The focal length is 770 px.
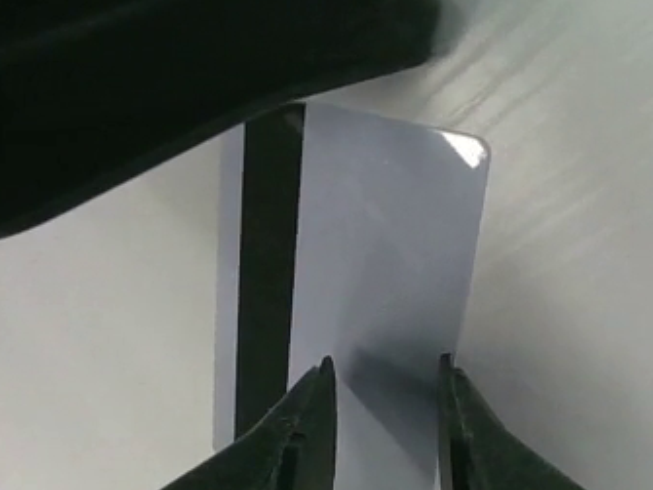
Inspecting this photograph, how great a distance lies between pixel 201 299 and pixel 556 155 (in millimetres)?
83

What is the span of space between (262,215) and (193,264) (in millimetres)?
22

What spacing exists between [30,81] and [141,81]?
0.013 m

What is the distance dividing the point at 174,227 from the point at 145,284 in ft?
0.056

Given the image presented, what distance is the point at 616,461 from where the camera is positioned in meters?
0.138

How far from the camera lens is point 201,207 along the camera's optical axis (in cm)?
16.3

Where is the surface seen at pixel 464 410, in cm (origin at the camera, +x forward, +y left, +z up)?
(11.6, -2.1, -2.6)

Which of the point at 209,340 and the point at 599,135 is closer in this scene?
the point at 599,135

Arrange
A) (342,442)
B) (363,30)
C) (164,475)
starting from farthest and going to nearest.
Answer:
(164,475), (342,442), (363,30)

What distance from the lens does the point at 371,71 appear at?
120mm

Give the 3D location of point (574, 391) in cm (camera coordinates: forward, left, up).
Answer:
(13.8, -4.6, -2.7)

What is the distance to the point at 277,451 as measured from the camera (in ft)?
0.336

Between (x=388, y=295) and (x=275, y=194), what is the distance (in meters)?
0.030

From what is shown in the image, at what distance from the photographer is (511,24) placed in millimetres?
126

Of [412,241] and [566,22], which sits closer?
[566,22]

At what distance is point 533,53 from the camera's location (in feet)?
0.412

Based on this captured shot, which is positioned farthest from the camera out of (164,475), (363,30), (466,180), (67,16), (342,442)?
(164,475)

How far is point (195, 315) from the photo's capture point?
17.3cm

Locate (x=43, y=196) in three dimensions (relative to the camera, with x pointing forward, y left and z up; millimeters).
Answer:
(99, 35, 6)

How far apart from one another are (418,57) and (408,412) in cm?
7.2

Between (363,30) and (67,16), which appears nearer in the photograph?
(67,16)

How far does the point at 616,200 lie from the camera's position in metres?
0.126

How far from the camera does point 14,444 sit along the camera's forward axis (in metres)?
0.213
